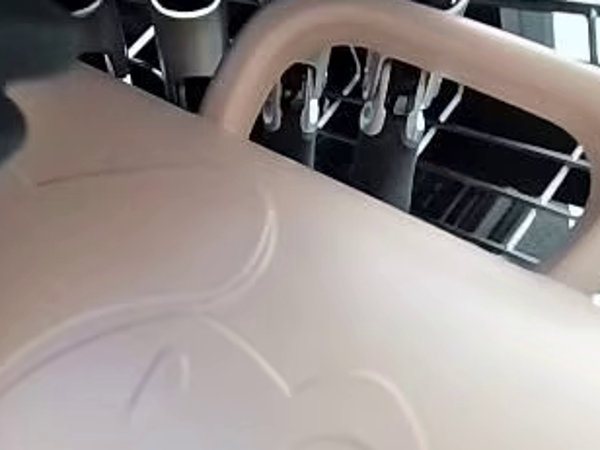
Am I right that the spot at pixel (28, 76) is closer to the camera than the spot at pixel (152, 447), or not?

yes

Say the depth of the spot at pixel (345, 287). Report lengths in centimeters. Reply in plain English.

The spot at pixel (345, 287) appears at a camera distance of 9 cm.

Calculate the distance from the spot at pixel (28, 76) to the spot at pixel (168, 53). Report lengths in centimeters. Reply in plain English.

A string stretched from the spot at pixel (28, 76) to the spot at pixel (168, 53) would measure 6 cm.

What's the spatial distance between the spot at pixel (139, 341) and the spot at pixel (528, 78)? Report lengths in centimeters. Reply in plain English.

As the crow flies, the spot at pixel (139, 341) to the spot at pixel (528, 78) is 7 cm.

